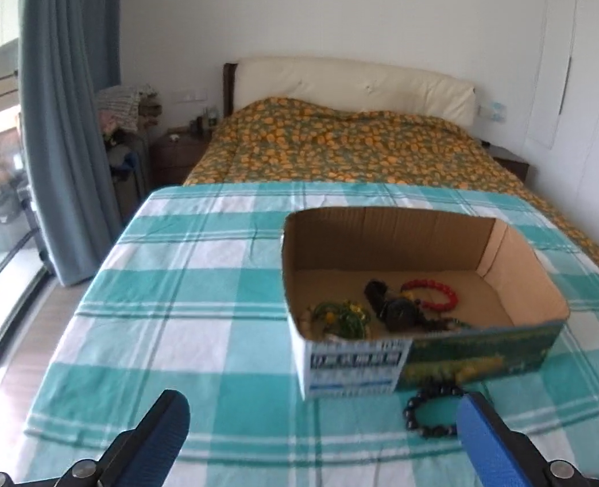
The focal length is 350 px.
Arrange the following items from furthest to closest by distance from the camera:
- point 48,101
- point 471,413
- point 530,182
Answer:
point 530,182
point 48,101
point 471,413

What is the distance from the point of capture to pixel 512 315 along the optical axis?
38.8cm

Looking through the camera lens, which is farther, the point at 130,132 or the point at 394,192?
the point at 130,132

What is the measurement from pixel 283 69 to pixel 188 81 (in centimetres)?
68.0

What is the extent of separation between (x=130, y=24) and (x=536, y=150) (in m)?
3.198

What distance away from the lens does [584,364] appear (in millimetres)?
321

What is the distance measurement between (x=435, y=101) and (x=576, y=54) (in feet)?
4.014

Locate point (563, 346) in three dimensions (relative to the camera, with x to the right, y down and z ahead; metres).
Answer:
(0.340, 0.120, 0.349)

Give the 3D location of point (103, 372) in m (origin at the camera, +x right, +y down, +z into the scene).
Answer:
(-0.210, 0.127, 0.315)

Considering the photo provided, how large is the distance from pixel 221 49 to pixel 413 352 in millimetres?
2436

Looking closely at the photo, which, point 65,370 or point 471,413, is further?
point 65,370

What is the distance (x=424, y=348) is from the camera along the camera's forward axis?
272 millimetres

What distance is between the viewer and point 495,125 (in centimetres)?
245.5

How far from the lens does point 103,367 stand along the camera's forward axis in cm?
32.0

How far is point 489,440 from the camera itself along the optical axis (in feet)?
0.254

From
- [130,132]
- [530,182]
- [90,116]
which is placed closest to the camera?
[90,116]

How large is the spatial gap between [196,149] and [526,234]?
2120mm

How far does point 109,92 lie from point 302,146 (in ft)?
4.596

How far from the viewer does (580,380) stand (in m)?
0.300

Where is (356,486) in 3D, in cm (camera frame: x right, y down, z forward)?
(4.3, 18.7, 22.7)

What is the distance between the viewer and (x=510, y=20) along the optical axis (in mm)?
1987

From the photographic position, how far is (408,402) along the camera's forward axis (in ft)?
0.945

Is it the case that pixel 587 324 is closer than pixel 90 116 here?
Yes
